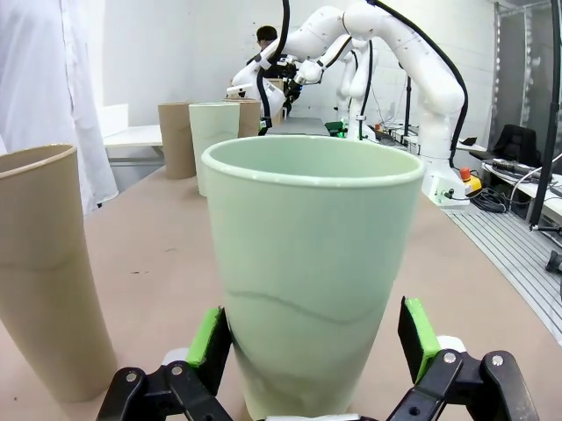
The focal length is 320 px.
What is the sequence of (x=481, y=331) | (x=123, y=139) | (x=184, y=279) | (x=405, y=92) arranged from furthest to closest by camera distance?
(x=405, y=92) > (x=123, y=139) > (x=184, y=279) > (x=481, y=331)

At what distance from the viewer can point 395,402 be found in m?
0.179

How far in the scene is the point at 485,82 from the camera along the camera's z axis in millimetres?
3222

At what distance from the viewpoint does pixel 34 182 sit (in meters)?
0.113

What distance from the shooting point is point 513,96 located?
2.868 m

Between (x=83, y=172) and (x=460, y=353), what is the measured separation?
0.797 meters

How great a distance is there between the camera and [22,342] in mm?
131

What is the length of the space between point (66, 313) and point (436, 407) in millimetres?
179

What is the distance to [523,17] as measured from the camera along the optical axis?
240.5 centimetres

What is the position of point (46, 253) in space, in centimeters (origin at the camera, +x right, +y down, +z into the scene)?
(-11.6, 1.9, 12.6)

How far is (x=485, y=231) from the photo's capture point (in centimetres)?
76.9

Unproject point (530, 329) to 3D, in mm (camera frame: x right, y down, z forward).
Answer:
(239, 109, 225)

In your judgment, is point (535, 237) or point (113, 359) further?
point (535, 237)

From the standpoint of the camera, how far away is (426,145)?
2.973ft

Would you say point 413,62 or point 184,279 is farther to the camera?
point 413,62

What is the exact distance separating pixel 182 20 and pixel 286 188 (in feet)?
10.972

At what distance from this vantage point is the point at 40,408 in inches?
5.70

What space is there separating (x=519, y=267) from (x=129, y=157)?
1679 mm

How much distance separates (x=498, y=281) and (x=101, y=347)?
1.288 ft

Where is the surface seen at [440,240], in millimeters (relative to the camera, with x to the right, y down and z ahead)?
(220, 34, 403)

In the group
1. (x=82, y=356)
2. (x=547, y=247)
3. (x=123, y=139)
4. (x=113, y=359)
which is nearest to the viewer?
(x=82, y=356)

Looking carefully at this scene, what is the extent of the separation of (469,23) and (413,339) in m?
4.312

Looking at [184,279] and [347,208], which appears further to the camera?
[184,279]
